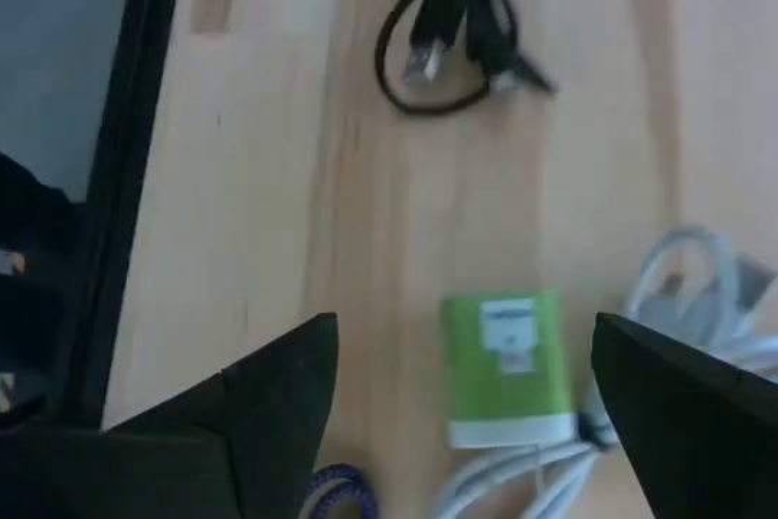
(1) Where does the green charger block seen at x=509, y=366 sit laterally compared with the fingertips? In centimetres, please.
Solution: Right by 0.9 cm.
